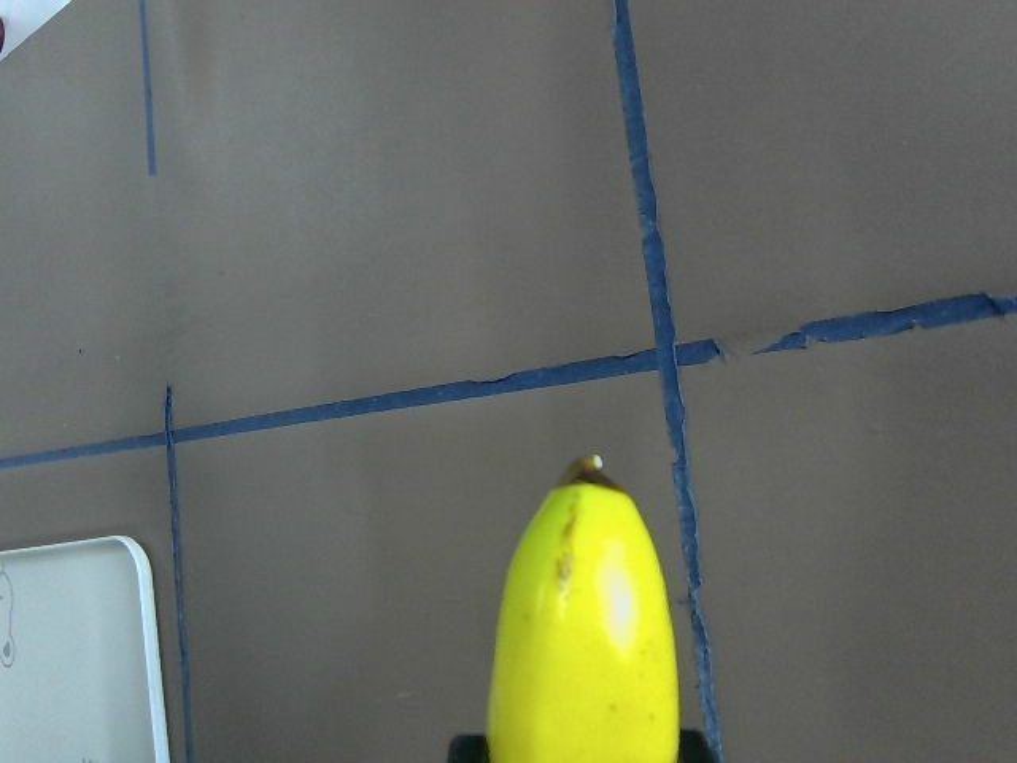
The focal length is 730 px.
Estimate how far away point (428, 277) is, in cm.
41.9
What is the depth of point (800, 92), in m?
0.308
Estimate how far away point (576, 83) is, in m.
0.368
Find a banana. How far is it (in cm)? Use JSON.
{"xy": [583, 676], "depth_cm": 13.2}
